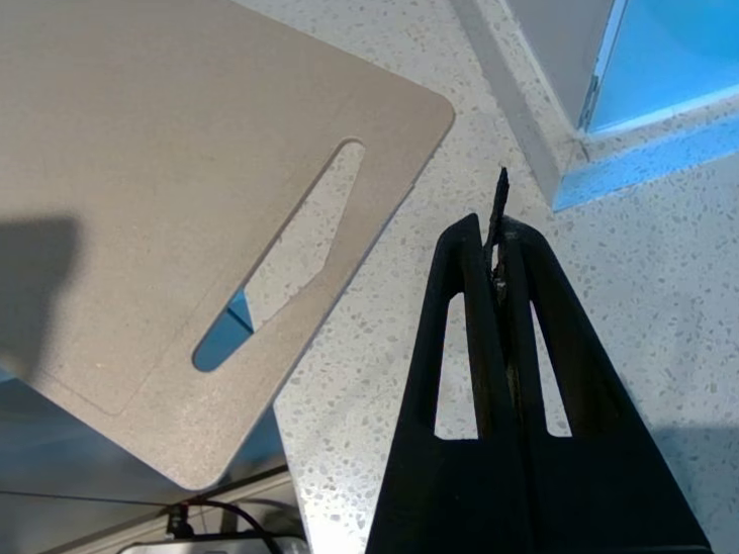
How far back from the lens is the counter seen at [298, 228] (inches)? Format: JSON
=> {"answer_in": 14.8}
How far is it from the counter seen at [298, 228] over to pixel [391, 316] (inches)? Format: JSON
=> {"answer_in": 3.0}
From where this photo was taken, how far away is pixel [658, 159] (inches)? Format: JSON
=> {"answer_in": 13.1}
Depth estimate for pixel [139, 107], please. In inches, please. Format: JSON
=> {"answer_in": 16.5}
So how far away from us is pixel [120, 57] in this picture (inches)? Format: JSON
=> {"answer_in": 17.1}
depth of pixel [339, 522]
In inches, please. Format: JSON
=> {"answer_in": 12.4}
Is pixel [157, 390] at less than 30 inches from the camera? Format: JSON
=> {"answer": true}
